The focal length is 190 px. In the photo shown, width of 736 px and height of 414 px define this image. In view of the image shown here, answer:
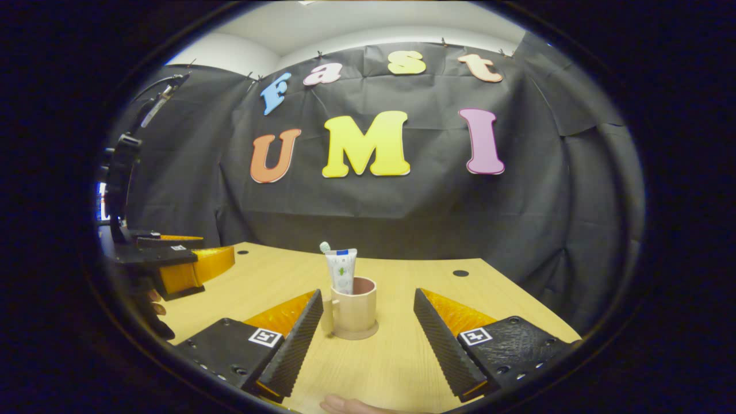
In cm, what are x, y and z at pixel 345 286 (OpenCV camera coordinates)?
(-4.1, 13.5, 27.4)

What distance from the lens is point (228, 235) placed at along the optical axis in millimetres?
859

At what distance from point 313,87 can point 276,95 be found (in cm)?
28.1

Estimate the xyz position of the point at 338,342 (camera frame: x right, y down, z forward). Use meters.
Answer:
(-0.055, 0.258, 0.238)

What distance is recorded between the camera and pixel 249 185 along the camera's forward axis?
0.816 m

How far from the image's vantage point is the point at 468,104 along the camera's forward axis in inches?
21.98

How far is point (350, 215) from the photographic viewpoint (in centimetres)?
69.8

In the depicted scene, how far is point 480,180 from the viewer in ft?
1.854

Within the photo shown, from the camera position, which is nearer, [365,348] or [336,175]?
[365,348]

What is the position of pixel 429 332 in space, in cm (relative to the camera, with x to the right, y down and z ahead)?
(3.9, 9.0, 9.2)

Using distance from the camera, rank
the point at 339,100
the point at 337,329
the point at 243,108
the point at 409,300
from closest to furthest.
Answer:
1. the point at 337,329
2. the point at 409,300
3. the point at 339,100
4. the point at 243,108

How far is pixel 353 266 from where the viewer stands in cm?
28.3

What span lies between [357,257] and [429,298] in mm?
618

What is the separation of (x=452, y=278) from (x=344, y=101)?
0.920 m

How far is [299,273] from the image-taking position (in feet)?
1.727

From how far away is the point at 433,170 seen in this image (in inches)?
24.16

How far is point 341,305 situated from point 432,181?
530mm

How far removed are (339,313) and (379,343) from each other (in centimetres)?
9.7

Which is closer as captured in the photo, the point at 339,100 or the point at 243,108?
the point at 339,100

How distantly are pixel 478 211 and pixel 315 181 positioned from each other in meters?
0.647

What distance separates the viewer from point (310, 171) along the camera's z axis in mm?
743

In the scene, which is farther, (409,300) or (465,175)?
(465,175)

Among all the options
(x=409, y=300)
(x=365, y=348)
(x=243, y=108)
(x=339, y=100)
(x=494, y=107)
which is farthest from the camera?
(x=243, y=108)
